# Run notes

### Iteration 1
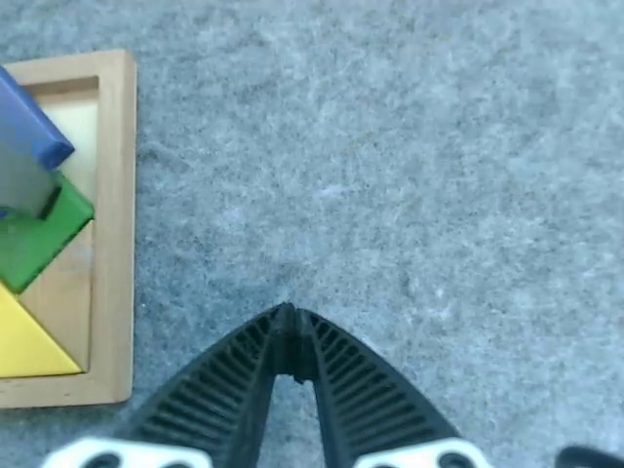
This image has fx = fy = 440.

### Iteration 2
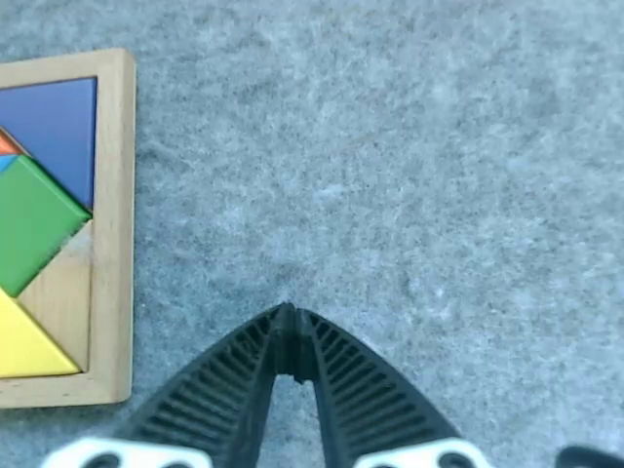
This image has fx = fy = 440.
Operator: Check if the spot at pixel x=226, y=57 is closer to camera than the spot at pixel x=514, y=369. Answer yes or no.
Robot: no
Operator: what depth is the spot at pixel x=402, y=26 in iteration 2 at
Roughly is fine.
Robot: approximately 16 cm
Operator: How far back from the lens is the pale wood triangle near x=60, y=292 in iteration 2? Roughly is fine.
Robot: approximately 14 cm
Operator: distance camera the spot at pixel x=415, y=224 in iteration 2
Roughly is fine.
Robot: approximately 14 cm
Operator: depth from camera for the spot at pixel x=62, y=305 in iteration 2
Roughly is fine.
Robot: approximately 14 cm
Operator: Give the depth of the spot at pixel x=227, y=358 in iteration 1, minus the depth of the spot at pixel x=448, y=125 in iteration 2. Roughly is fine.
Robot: -5 cm
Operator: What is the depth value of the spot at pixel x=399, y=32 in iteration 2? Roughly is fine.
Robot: approximately 16 cm
